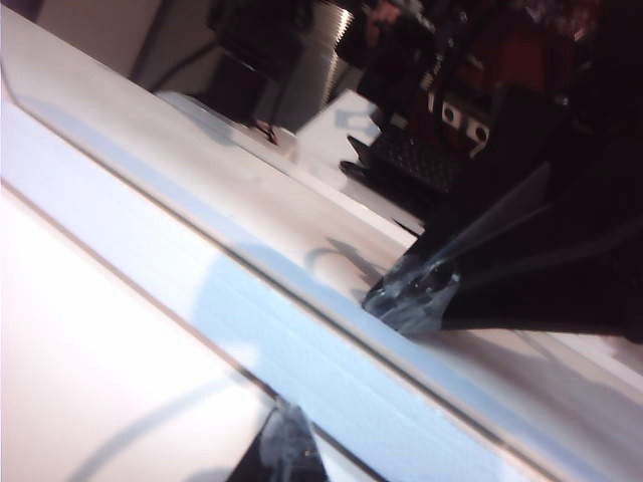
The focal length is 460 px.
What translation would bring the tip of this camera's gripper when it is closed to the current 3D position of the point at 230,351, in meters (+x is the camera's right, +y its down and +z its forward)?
(-0.013, -0.011, 0.010)

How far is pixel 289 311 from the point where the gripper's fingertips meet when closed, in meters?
0.022

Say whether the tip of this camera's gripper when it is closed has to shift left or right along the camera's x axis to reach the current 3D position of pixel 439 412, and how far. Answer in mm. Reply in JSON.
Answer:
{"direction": "right", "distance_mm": 32}

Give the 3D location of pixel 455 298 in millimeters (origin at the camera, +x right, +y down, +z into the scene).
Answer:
(29, 13, 103)

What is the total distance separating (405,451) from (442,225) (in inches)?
1.94

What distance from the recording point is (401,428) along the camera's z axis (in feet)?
0.312

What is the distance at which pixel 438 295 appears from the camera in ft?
0.340

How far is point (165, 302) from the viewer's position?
4.36 inches

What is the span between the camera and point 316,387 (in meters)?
0.100

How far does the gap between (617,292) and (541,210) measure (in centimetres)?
2.3

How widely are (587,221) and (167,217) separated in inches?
3.85

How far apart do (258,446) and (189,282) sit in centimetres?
4.3

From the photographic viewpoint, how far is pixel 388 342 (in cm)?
10.4

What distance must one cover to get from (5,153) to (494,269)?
0.435 ft

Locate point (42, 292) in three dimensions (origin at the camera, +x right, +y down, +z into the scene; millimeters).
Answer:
(-72, 13, 116)

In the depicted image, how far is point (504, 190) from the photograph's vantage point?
0.105 meters

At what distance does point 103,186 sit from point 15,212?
2.7cm

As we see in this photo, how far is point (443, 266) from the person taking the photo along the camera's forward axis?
10.3 centimetres

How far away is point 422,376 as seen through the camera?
0.099m

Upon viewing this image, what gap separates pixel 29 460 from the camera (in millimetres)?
103

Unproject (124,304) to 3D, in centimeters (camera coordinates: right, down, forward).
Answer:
(-5.0, 1.6, 11.3)
